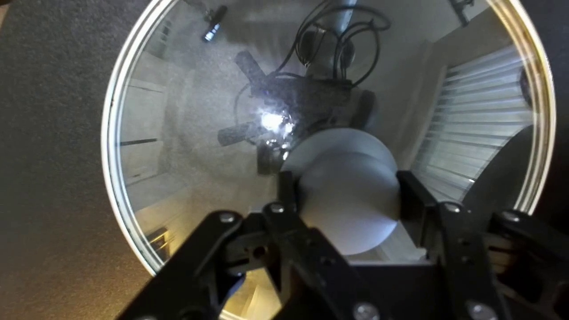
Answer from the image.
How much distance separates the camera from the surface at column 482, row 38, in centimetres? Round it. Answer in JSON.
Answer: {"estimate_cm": 20}
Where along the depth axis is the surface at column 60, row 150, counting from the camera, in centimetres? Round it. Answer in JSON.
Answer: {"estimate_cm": 20}
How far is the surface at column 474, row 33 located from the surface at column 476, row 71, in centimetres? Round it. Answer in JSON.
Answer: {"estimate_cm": 2}
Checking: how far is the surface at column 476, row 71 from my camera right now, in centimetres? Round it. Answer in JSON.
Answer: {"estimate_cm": 20}
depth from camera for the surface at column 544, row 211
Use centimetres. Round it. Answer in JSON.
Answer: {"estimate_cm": 22}
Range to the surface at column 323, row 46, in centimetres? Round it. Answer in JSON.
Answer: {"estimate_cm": 20}
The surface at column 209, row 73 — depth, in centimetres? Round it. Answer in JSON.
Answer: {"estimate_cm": 20}
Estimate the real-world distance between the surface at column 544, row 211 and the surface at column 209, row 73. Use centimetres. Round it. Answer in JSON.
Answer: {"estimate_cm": 24}
